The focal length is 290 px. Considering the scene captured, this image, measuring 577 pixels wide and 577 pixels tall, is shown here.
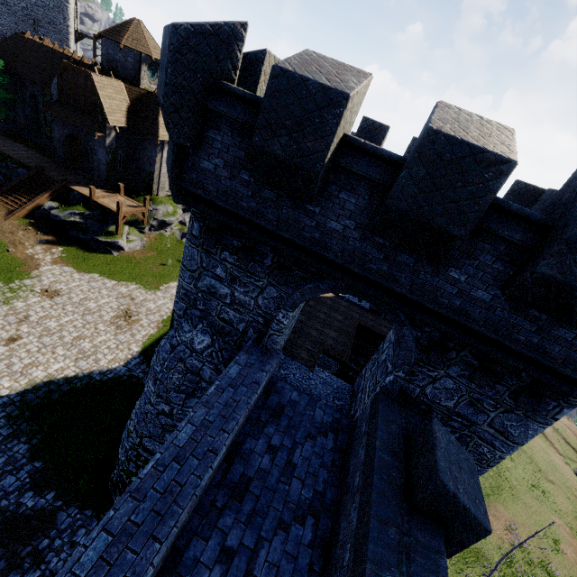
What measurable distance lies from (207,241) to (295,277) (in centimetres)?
237

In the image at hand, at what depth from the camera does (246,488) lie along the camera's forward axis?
5973 millimetres

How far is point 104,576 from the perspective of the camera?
3.64 m

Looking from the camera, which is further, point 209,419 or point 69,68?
point 69,68

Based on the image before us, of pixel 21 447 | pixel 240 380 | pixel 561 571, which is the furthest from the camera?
pixel 561 571

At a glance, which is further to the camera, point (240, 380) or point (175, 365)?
point (175, 365)

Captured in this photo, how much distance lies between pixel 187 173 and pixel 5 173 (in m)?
30.4

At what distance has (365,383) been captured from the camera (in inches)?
344

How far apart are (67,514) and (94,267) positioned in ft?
59.2

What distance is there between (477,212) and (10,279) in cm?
2734

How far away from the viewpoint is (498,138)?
4.37 metres

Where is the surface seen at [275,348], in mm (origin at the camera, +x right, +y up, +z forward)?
(-357, -1637, 7875)

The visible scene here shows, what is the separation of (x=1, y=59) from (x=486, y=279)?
44.0 metres

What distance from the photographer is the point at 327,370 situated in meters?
17.8

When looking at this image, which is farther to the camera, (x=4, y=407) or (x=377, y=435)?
(x=4, y=407)

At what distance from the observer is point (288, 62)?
15.2 feet

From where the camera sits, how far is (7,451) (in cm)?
1291

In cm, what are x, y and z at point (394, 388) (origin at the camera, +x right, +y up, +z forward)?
(258, -243, 704)

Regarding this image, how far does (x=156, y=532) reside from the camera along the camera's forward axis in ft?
13.6

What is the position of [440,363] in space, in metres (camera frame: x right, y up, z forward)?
(3.37, -1.67, 6.41)

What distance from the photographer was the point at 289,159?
498 centimetres

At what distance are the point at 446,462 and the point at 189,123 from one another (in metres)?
7.78

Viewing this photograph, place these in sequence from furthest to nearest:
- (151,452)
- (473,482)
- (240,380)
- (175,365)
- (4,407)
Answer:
(4,407) > (151,452) > (175,365) > (240,380) > (473,482)
